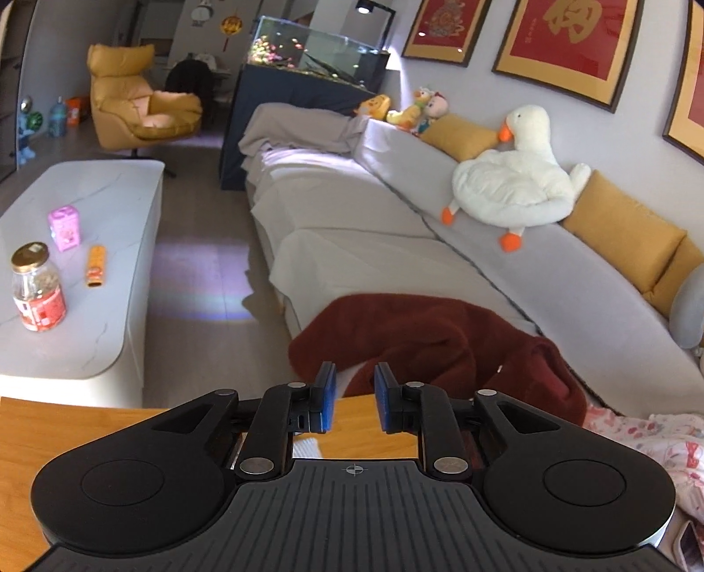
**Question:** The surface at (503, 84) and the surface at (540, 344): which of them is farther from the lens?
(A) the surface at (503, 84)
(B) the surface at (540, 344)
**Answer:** (A)

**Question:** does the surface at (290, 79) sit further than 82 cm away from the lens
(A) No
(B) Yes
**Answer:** (B)

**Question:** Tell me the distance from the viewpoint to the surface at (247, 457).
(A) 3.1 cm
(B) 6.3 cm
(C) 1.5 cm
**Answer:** (B)

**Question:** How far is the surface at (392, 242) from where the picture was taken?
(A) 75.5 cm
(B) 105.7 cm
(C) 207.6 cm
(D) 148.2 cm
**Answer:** (B)

